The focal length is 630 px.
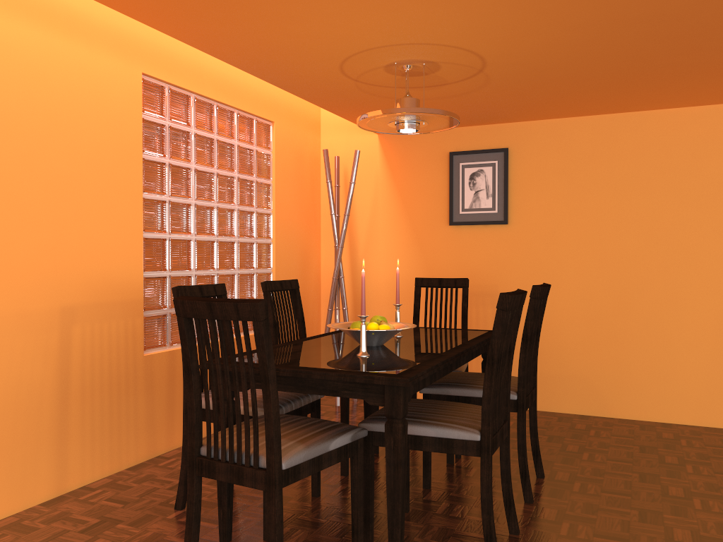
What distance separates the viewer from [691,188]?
3.36 m

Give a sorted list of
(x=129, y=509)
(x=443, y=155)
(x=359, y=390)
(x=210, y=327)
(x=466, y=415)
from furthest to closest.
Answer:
(x=443, y=155) > (x=129, y=509) > (x=466, y=415) > (x=359, y=390) > (x=210, y=327)

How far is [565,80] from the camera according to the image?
2.86m

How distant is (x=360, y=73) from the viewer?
276 cm

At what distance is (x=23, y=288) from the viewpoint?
7.31 ft

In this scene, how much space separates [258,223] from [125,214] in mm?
1032

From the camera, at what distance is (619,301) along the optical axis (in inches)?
138

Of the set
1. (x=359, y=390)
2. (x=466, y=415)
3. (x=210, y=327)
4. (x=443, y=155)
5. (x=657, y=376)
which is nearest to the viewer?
(x=210, y=327)

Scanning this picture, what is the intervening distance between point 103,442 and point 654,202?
3004mm

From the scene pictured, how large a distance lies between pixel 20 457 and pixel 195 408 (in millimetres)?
1011

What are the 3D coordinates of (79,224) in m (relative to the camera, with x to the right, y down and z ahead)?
(-1.10, -0.18, 2.45)

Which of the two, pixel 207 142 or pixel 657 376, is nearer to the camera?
pixel 207 142

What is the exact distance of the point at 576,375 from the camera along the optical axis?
142 inches

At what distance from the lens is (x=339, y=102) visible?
10.7 ft

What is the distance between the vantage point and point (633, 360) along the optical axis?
3491mm

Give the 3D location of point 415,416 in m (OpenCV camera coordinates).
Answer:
(0.16, 0.44, 1.91)

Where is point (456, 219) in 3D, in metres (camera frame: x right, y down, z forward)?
(0.59, -0.32, 3.87)

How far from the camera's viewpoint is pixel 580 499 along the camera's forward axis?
7.66ft

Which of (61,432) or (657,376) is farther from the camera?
(657,376)

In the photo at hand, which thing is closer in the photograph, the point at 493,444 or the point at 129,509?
the point at 493,444

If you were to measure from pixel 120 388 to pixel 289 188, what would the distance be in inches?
67.4

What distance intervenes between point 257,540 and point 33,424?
95 centimetres

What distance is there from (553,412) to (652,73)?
76.2 inches
